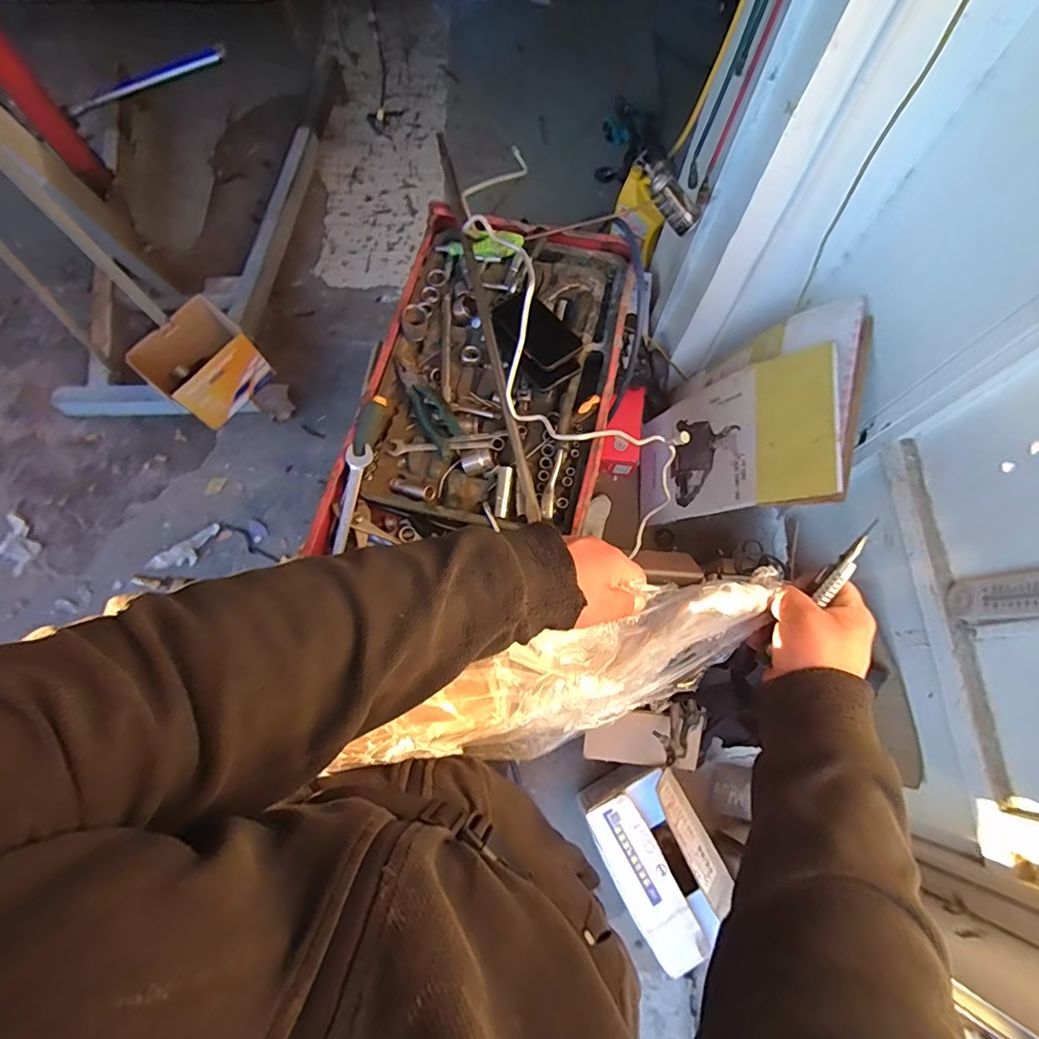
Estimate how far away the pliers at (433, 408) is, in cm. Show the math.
Edge pixels: (396, 362), (453, 439)
Real size parallel to the image plane: about 15.3 cm
Size in the image = sqrt((453 - 396)^2 + (439 - 362)^2) = 96 px
Focal length: about 500 px
Distance from the camera = focal length * real size / size in the image = 500 * 15.3 / 96 = 79.7 cm
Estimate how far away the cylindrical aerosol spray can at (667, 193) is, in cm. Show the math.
Edge pixels: (642, 152), (692, 229)
Real size parallel to the image plane: about 21.8 cm
Size in the image = sqrt((692 - 642)^2 + (229 - 152)^2) = 92 px
Distance from the camera = focal length * real size / size in the image = 500 * 21.8 / 92 = 118.5 cm
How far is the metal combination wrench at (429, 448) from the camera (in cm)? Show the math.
Edge pixels: (388, 448), (504, 442)
Real size parallel to the image plane: about 18.4 cm
Size in the image = sqrt((504 - 388)^2 + (448 - 442)^2) = 116 px
Distance from the camera = focal length * real size / size in the image = 500 * 18.4 / 116 = 79.3 cm
